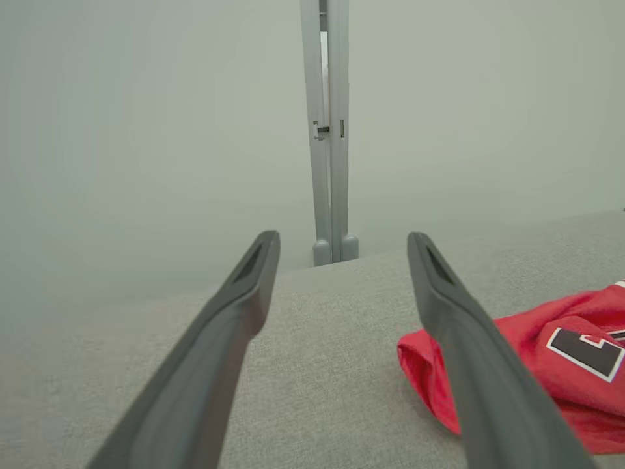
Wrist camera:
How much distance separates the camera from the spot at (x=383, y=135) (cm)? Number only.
63.2

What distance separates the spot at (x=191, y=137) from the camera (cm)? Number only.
55.8

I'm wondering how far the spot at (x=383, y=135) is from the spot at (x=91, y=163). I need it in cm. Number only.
52.8

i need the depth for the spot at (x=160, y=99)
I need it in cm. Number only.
52.2

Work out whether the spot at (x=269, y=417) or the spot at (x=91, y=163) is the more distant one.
spot at (x=91, y=163)

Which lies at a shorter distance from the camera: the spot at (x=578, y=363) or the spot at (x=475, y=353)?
spot at (x=475, y=353)

